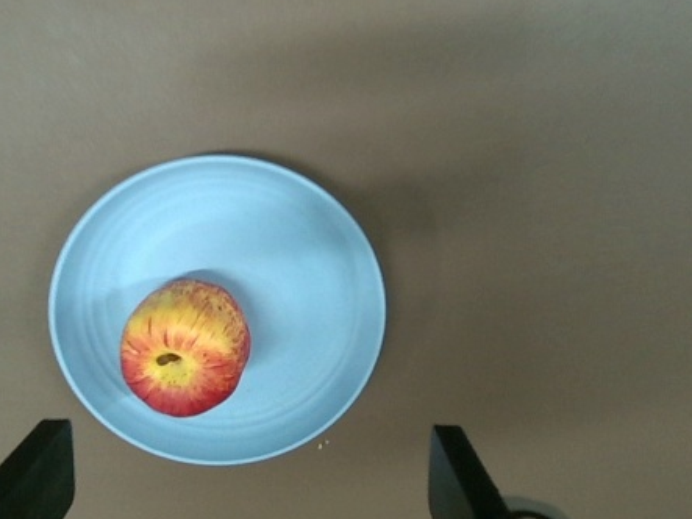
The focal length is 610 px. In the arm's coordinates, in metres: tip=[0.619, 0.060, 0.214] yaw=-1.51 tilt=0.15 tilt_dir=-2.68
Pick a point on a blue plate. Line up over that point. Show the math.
Blue plate: at (239, 224)
Spot straight below the gripper: (252, 255)
Offset right in the picture ~ -0.007 m
Offset up in the picture ~ 0.019 m
Picture right, in the arm's axes = (cos(yaw), sin(yaw)) = (cos(-1.51), sin(-1.51)) = (0.061, -0.998)
Picture up, in the arm's axes = (-sin(yaw), cos(yaw)) = (0.998, 0.061)
Move = offset right * picture right + offset up * picture up = -0.007 * (0.061, -0.998) + 0.019 * (0.998, 0.061) = (0.019, 0.008) m
Goal = tip + move = (0.619, 0.060) + (0.019, 0.008) = (0.638, 0.068) m
Distance to move = sqrt(0.019**2 + 0.008**2) = 0.021 m
Lined up before the move (within 0.02 m)? 0.021 >= 0.02, so no
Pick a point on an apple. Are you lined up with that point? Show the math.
Apple: at (186, 335)
Spot straight below the gripper: (252, 255)
Offset right in the picture ~ -0.036 m
Offset up in the picture ~ -0.028 m
Picture right, in the arm's axes = (cos(yaw), sin(yaw)) = (cos(-1.51), sin(-1.51)) = (0.061, -0.998)
Picture up, in the arm's axes = (-sin(yaw), cos(yaw)) = (0.998, 0.061)
Move = offset right * picture right + offset up * picture up = -0.036 * (0.061, -0.998) + (-0.028) * (0.998, 0.061) = (-0.030, 0.034) m
Goal = tip + move = (0.619, 0.060) + (-0.030, 0.034) = (0.589, 0.094) m
Distance to move = sqrt((-0.030)**2 + 0.034**2) = 0.045 m
Lined up (within 0.02 m)? 0.045 >= 0.02, so no
